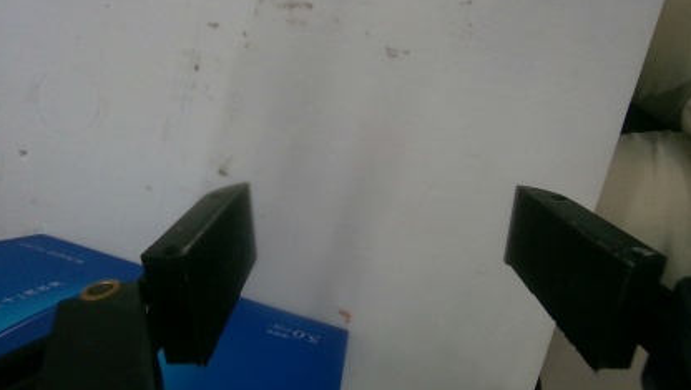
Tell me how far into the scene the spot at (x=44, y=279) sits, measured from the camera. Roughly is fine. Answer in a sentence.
The camera's distance to the spot at (x=44, y=279) comes out to 21 cm.

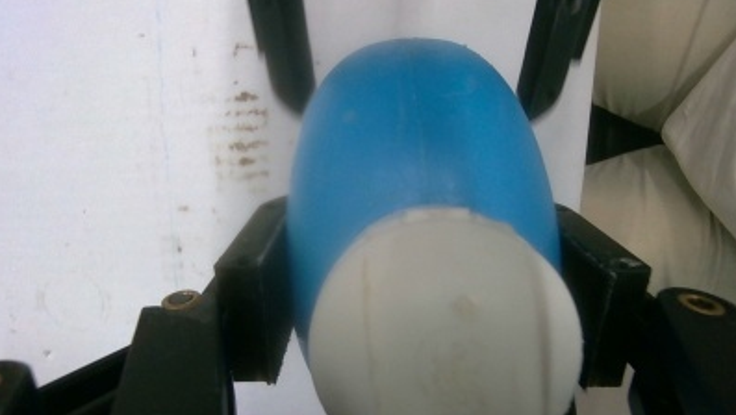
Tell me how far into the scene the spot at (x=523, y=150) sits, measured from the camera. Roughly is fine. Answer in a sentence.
The camera's distance to the spot at (x=523, y=150) comes out to 8 cm.

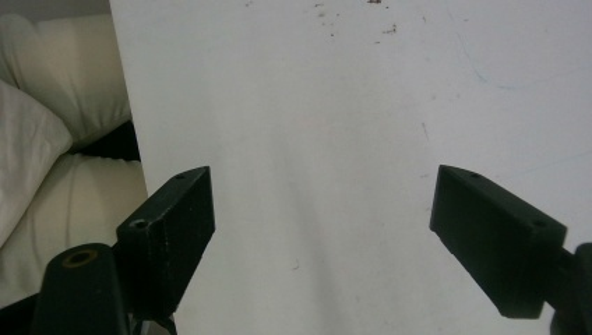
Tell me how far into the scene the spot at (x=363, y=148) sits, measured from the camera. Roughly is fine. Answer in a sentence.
The camera's distance to the spot at (x=363, y=148) comes out to 25 cm.

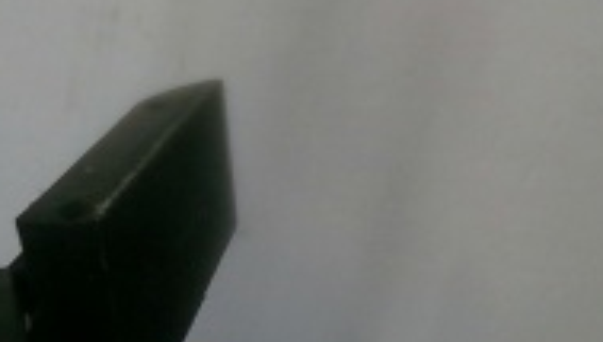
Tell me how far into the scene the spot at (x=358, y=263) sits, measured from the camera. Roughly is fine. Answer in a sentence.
The camera's distance to the spot at (x=358, y=263) comes out to 29 cm.

